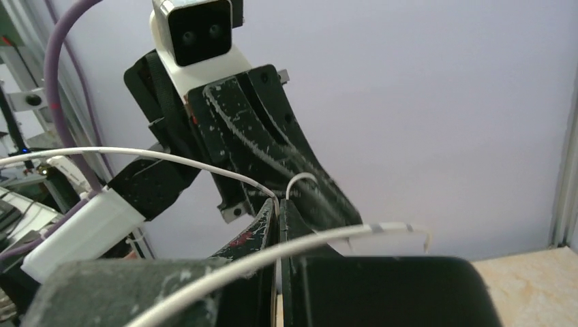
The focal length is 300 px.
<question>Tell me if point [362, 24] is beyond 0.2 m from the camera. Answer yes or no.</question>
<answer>yes</answer>
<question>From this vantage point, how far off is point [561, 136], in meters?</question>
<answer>0.633 m</answer>
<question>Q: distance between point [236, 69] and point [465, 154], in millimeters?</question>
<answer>619 mm</answer>
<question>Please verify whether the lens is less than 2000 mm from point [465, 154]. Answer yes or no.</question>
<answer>yes</answer>
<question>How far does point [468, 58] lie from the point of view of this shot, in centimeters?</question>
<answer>56.9 cm</answer>
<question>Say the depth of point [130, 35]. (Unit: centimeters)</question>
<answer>55.1 cm</answer>
